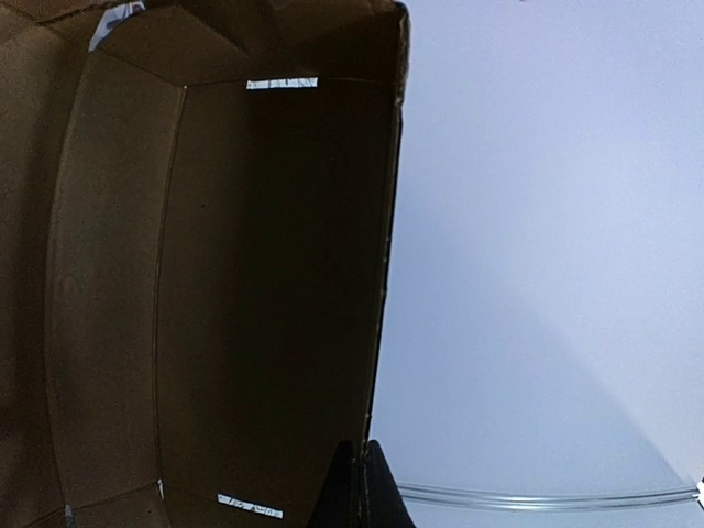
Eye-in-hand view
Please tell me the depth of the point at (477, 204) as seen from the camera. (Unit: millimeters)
Maybe 625 mm.
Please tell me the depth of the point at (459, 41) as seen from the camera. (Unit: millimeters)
Maybe 576 mm.
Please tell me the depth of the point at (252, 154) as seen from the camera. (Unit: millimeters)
Maybe 135 mm.
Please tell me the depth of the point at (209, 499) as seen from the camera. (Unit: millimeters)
Maybe 147 mm.
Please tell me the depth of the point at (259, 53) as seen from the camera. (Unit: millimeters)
Maybe 114 mm.
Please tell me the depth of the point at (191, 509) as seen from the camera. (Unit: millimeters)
Maybe 151 mm.
